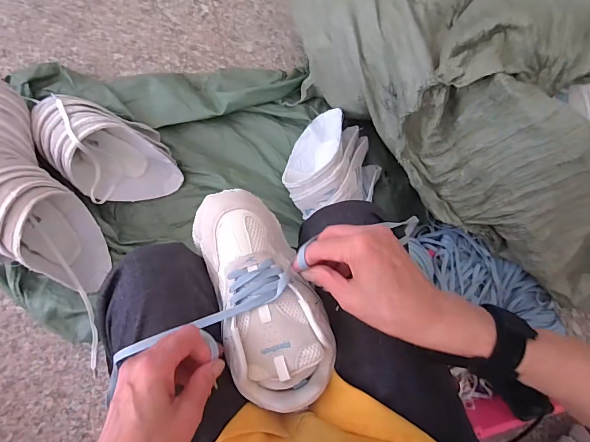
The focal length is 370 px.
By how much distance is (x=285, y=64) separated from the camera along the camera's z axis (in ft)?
2.958

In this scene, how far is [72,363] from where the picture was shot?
70.2 cm

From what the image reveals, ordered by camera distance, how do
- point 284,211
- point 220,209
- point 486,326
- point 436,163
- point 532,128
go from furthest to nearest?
1. point 284,211
2. point 436,163
3. point 532,128
4. point 220,209
5. point 486,326

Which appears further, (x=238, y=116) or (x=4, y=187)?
(x=238, y=116)

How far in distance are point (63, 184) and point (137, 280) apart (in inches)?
17.28

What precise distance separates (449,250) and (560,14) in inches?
15.70

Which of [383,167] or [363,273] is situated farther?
[383,167]

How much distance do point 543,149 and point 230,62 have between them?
2.162 ft

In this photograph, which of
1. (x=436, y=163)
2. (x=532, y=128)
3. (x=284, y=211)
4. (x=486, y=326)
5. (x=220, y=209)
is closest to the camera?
(x=486, y=326)

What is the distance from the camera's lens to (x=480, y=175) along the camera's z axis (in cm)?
63.3

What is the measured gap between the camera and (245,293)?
0.367m

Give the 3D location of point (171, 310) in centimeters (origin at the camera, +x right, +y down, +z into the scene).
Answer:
(-12.2, 9.0, 36.1)

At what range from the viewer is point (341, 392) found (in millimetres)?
372

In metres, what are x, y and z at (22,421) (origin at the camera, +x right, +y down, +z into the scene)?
(-0.511, 0.378, 0.660)

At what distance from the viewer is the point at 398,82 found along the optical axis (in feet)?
2.344

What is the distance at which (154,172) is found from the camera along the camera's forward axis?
790mm

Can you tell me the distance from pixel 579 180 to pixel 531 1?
0.954 ft

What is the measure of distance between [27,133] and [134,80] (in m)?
0.239

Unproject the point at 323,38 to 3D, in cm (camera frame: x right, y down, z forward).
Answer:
(5.4, -35.1, 75.3)

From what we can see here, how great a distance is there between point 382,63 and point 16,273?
31.32 inches

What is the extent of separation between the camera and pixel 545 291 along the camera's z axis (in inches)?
28.49

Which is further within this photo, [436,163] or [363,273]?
[436,163]

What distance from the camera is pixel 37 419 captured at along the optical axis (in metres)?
0.670
